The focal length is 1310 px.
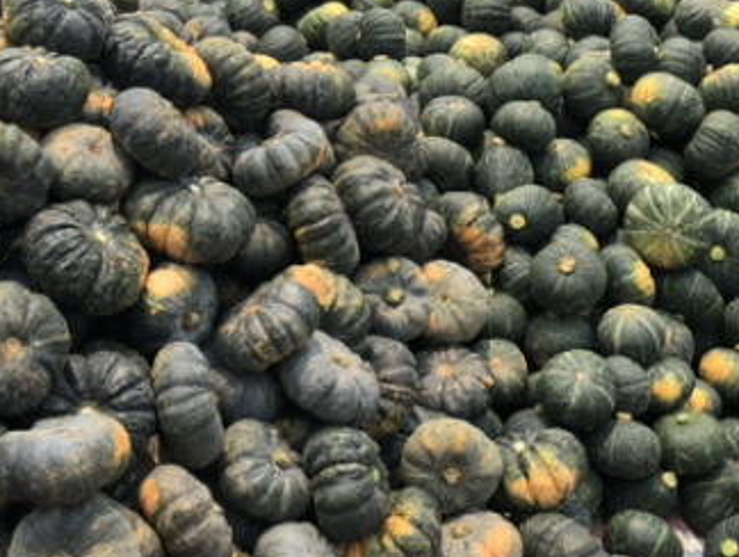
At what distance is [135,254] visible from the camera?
149 inches

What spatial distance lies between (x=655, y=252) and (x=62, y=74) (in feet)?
7.56

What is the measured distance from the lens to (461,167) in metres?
5.08

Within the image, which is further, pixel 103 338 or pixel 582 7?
pixel 582 7

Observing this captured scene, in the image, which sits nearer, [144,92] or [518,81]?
[144,92]

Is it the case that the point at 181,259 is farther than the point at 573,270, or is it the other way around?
the point at 573,270

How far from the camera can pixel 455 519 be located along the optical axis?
4.23 meters

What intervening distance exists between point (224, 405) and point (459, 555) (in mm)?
870

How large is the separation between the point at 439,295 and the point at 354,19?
158 cm

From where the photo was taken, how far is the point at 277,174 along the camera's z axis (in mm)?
4267

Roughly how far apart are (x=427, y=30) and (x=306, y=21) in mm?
549

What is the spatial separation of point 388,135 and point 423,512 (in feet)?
4.47

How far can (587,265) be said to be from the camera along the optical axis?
15.7 feet

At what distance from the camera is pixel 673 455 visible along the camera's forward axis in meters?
4.64

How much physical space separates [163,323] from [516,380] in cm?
139

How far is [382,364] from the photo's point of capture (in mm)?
4277

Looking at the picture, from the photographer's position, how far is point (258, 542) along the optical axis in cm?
377

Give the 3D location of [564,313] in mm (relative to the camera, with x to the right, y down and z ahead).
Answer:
(705, 123, 4804)

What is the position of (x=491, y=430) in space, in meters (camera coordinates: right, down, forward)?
(0.41, 0.51, 4.53)

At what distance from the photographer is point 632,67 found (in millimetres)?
5372

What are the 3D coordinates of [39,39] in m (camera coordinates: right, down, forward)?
(-1.04, -0.75, 4.03)
